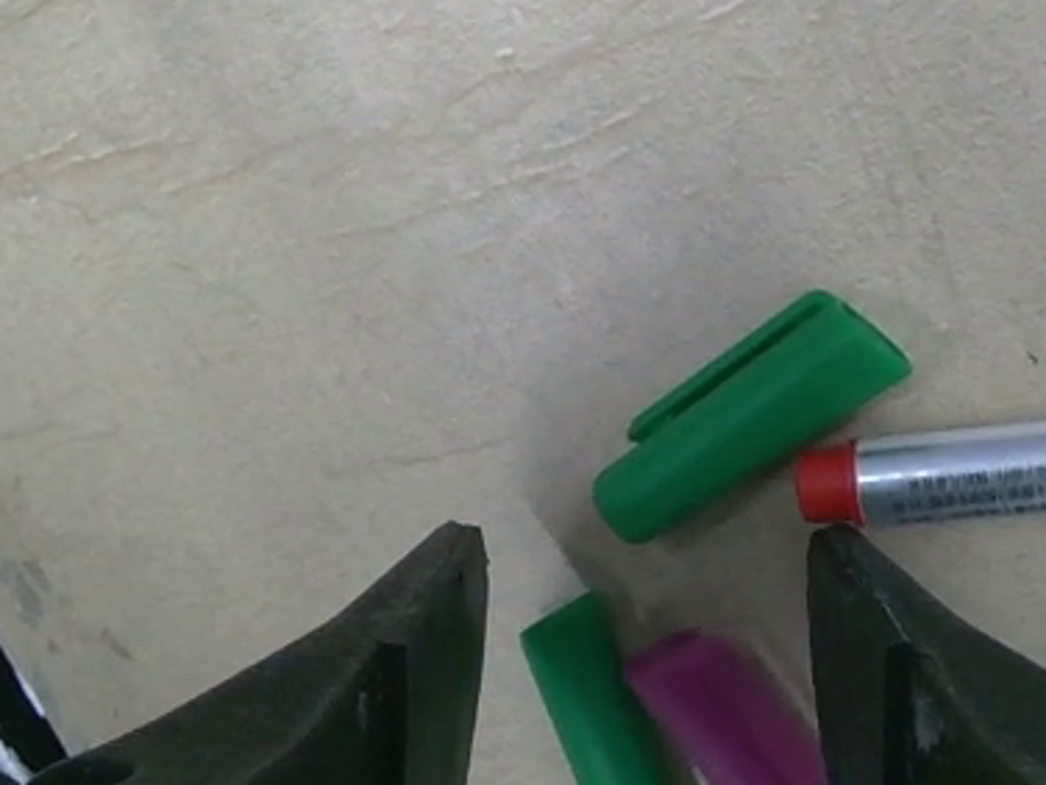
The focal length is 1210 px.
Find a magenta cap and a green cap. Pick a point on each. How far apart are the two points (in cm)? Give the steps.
Magenta cap: pixel (749, 769), depth ~ 15.3 cm
Green cap: pixel (613, 747), depth ~ 16.0 cm
Gap in the image plane ~ 1.8 cm
Depth gap = 16.0 - 15.3 = 0.7 cm
Distance = sqrt(gap in the image plane**2 + depth gap**2) = sqrt(1.8**2 + 0.7**2) = 1.9 cm
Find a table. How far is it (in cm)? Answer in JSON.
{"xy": [290, 73], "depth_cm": 16.5}
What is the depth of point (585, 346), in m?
0.158
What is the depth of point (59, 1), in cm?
17.5
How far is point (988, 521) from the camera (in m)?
0.145
